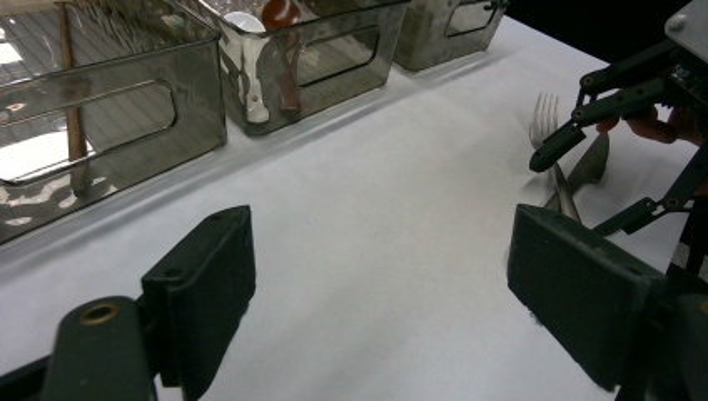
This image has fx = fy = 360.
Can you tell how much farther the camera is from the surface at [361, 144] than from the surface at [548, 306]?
Approx. 0.194 metres.

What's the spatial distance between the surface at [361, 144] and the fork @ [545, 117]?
Approx. 0.195 metres.

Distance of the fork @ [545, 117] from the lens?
Approx. 0.347 metres.

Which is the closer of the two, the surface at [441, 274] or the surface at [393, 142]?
The surface at [441, 274].

